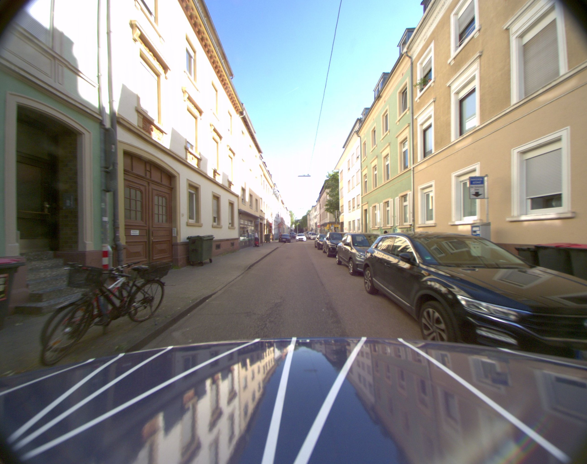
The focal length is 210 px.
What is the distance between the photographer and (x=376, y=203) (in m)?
17.2

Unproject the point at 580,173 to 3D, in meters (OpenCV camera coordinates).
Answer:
(6.53, -1.38, 4.72)

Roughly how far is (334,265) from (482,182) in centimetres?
639

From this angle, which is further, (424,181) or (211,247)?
(424,181)

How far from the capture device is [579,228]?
186 inches

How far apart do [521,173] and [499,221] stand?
1.48 m

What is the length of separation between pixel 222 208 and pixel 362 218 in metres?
13.9

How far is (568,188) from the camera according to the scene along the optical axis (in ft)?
16.1

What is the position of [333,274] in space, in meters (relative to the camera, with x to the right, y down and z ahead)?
(1.55, 1.59, 8.20)

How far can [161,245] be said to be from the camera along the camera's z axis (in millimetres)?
7865

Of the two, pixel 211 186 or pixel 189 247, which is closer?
pixel 189 247

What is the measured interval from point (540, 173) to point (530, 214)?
1153 millimetres

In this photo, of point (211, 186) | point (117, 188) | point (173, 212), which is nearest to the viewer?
point (117, 188)

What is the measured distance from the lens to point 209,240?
373 inches

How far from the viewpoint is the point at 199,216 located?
34.7 ft

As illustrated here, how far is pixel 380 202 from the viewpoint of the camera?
16439mm

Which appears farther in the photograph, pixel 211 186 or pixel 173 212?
pixel 211 186

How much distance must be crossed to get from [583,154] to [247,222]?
771 inches

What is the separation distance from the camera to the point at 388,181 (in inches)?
619

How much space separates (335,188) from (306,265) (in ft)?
92.1

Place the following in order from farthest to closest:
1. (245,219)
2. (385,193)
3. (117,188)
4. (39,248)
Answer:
(245,219) > (385,193) > (117,188) > (39,248)

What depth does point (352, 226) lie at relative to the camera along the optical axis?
25.2 m

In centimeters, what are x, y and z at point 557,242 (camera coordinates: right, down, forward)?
(655, 19, 513)
